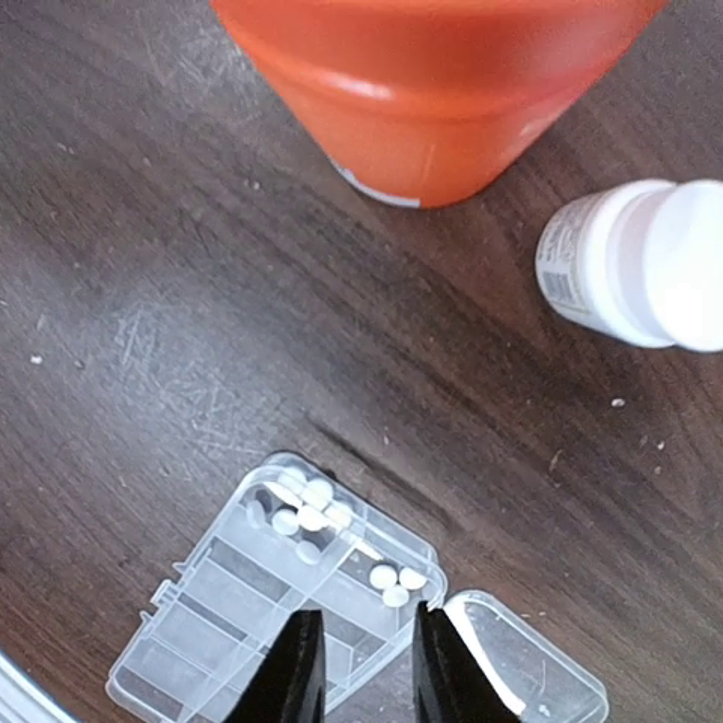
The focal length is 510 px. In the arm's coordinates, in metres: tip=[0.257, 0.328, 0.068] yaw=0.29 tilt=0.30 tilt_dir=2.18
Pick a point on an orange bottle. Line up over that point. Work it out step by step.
Orange bottle: at (420, 94)
Where the gripper would land: (384, 522)
Gap right in the image ≈ 0.009 m
Gap up in the image ≈ 0.084 m
Image right, in the arm's axes = (cos(yaw), sin(yaw)) = (cos(0.29), sin(0.29)) = (0.958, 0.286)
Image up, in the arm's axes = (-sin(yaw), cos(yaw)) = (-0.286, 0.958)
Move = gap right × image right + gap up × image up = 0.009 × (0.958, 0.286) + 0.084 × (-0.286, 0.958) = (-0.015, 0.083) m
Goal = tip + move = (0.257, 0.328) + (-0.015, 0.083) = (0.242, 0.411) m
Distance to move = √((-0.015)² + 0.083²) = 0.084 m
Lined up before the move (within 0.02 m)? 0.084 ≥ 0.02, so no
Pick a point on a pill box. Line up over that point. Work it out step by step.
Pill box: at (294, 543)
Where the gripper would land: (384, 522)
Gap right in the image ≈ -0.027 m
Gap up in the image ≈ -0.007 m
Image right, in the arm's axes = (cos(yaw), sin(yaw)) = (cos(0.29), sin(0.29)) = (0.958, 0.286)
Image up, in the arm's axes = (-sin(yaw), cos(yaw)) = (-0.286, 0.958)
Move = gap right × image right + gap up × image up = -0.027 × (0.958, 0.286) + (-0.007) × (-0.286, 0.958) = (-0.024, -0.014) m
Goal = tip + move = (0.257, 0.328) + (-0.024, -0.014) = (0.233, 0.314) m
Distance to move = √((-0.024)² + (-0.014)²) = 0.028 m
Lined up before the move (within 0.02 m)? 0.028 ≥ 0.02, so no
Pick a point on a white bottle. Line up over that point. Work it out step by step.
White bottle: at (658, 264)
Where the gripper would land: (384, 522)
Gap right in the image ≈ 0.047 m
Gap up in the image ≈ 0.071 m
Image right, in the arm's axes = (cos(yaw), sin(yaw)) = (cos(0.29), sin(0.29)) = (0.958, 0.286)
Image up, in the arm's axes = (-sin(yaw), cos(yaw)) = (-0.286, 0.958)
Move = gap right × image right + gap up × image up = 0.047 × (0.958, 0.286) + 0.071 × (-0.286, 0.958) = (0.025, 0.081) m
Goal = tip + move = (0.257, 0.328) + (0.025, 0.081) = (0.282, 0.409) m
Distance to move = √(0.025² + 0.081²) = 0.085 m
Lined up before the move (within 0.02 m)? 0.085 ≥ 0.02, so no
